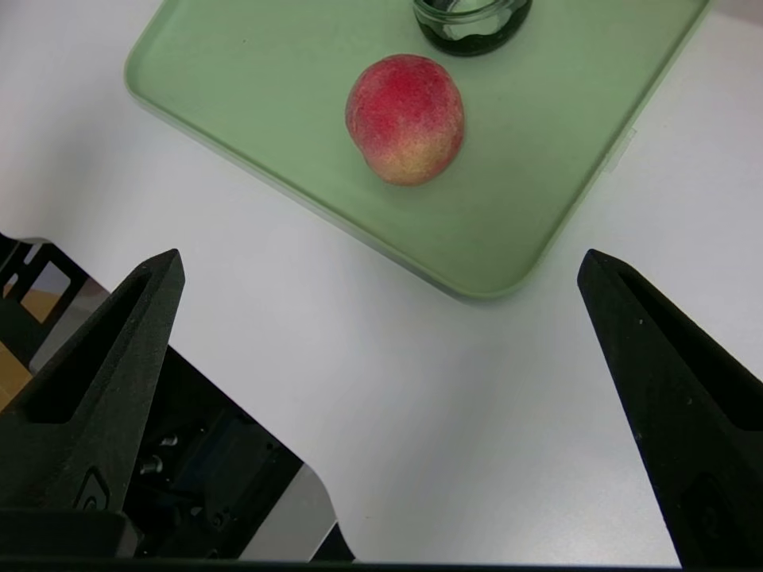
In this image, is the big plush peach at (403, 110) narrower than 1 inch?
No.
